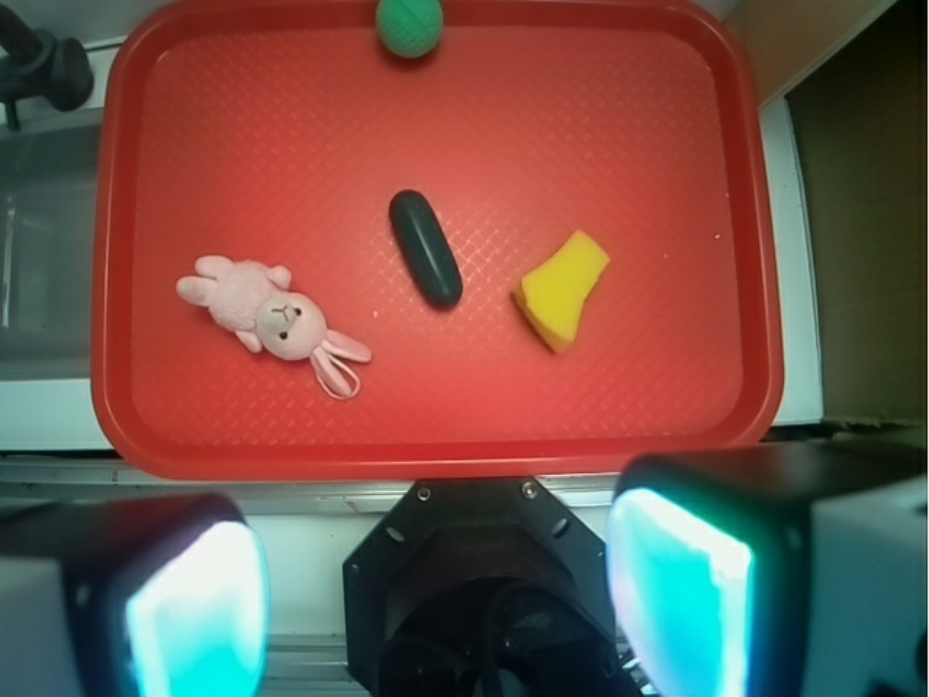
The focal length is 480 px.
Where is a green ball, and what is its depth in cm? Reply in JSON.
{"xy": [408, 26], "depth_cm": 27.0}
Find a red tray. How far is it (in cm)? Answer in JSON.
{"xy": [652, 174], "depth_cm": 29.6}
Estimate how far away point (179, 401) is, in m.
0.28
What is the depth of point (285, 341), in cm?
26.0
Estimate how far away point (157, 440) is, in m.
0.28
